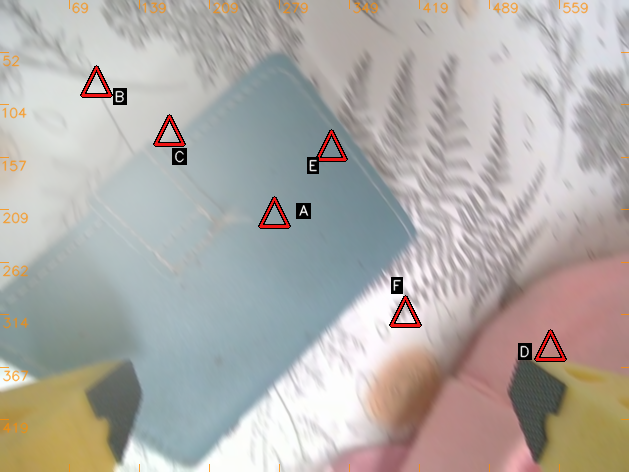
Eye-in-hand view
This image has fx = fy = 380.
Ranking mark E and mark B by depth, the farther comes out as mark E.
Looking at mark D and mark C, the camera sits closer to mark C.
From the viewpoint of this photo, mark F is sixteen centimetres away.
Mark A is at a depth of twelve centimetres.
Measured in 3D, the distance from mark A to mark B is six centimetres.
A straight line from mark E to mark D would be thirteen centimetres long.
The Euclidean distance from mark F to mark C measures eleven centimetres.
